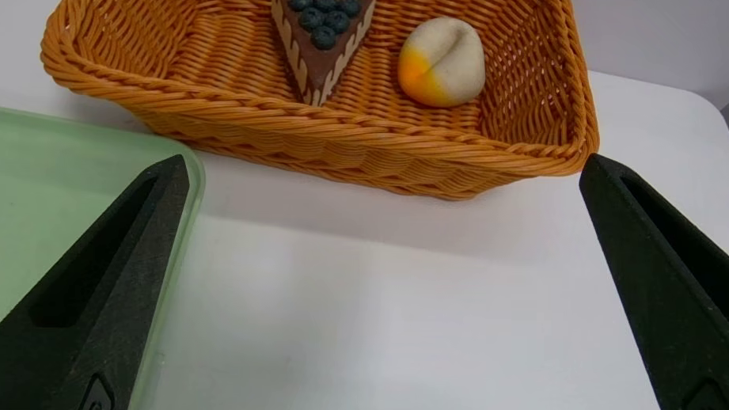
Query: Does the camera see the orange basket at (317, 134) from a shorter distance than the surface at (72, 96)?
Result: yes
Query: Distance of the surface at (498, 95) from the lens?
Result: 377 mm
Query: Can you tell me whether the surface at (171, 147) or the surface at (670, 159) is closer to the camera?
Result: the surface at (171, 147)
